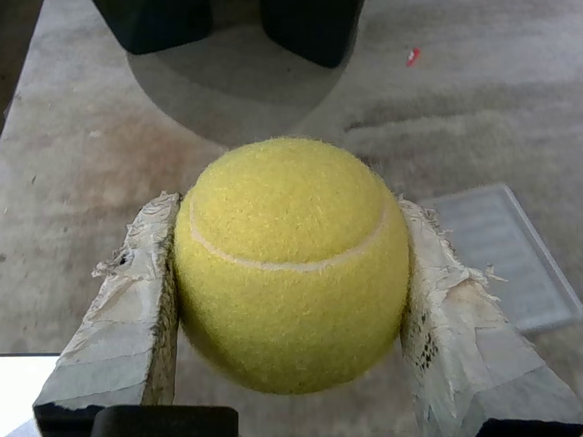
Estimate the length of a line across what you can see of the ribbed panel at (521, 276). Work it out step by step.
True size ≈ 27.6 cm
Edge pixels: (462, 191), (557, 328)
Apparent size = √((557 - 462)² + (328 - 191)²) = 167 px
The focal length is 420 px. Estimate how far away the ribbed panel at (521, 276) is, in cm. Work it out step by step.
Depth = focal length × true size / apparent size = 420 × 27.6 / 167 = 69.4 cm
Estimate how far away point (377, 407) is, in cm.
62.8
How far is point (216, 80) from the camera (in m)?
0.992
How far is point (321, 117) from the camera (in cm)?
90.5
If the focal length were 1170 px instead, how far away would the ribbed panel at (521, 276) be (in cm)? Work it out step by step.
Depth = focal length × true size / apparent size = 1170 × 27.6 / 167 = 193.4 cm
